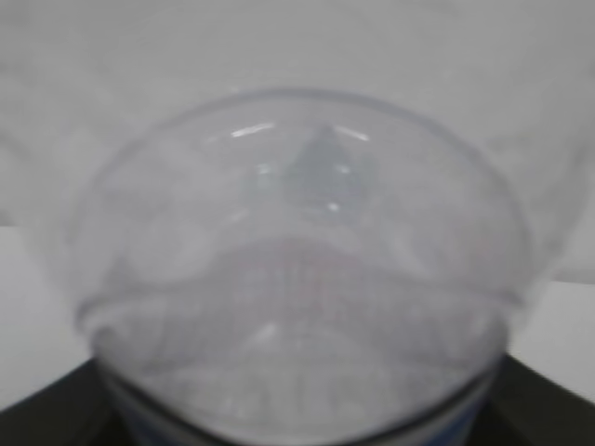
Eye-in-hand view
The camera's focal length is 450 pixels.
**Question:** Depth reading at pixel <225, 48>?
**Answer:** About 278 mm.

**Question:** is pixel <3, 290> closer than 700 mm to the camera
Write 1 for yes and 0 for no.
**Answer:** 1

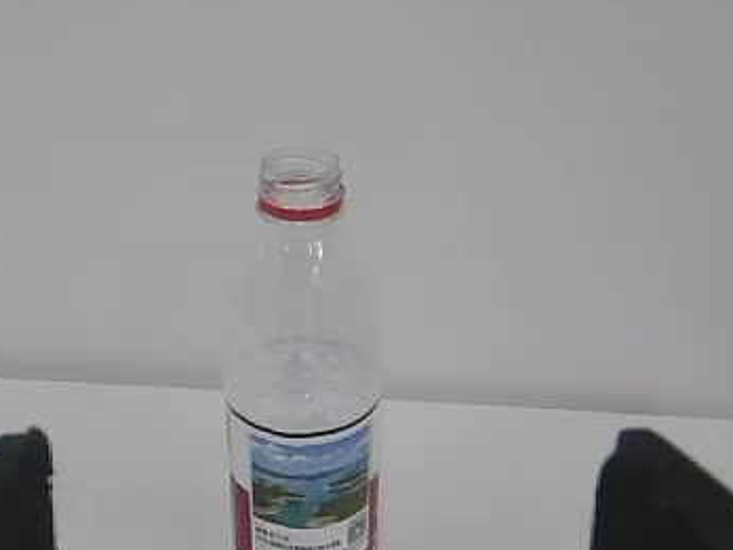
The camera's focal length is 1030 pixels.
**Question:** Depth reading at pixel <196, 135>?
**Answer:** About 556 mm.

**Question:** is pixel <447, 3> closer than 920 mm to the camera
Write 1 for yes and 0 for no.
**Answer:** 1

